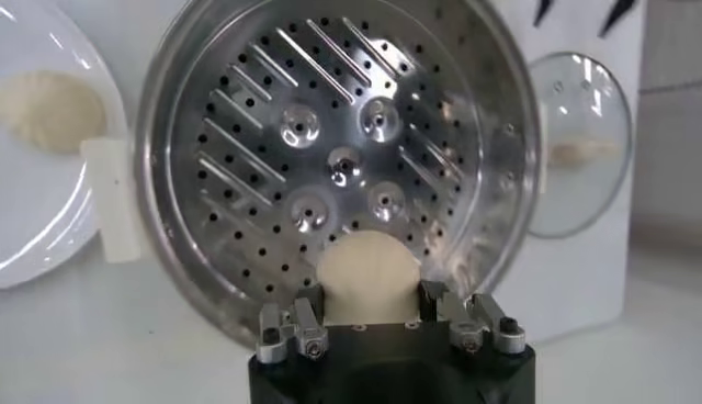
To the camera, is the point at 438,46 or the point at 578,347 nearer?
the point at 438,46

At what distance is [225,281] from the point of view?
0.295m

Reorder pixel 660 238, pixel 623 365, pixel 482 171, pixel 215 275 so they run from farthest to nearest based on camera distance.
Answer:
pixel 660 238, pixel 623 365, pixel 482 171, pixel 215 275

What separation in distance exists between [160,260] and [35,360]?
0.334 m

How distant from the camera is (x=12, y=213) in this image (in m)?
0.372

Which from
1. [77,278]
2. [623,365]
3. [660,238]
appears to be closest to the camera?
[77,278]

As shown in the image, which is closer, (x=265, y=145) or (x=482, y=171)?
(x=265, y=145)

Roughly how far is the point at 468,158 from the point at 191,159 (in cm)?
24.6

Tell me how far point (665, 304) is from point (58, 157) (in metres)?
1.010

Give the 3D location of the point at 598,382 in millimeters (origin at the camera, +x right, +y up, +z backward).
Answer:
(361, -256, -528)

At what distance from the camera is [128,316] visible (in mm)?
430

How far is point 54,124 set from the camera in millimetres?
364

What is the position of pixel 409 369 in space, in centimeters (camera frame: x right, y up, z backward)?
(2.1, -5.9, -13.4)

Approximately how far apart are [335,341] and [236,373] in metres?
0.401

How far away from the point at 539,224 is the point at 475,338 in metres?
0.491

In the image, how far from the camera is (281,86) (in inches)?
11.48

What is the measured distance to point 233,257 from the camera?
301 millimetres

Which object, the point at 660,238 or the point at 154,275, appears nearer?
the point at 154,275

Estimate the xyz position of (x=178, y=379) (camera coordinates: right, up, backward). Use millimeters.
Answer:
(-226, -219, -462)

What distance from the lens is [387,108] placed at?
321mm

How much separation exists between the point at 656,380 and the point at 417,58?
58.3 cm

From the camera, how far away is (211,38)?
0.842 feet

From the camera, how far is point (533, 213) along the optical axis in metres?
0.294
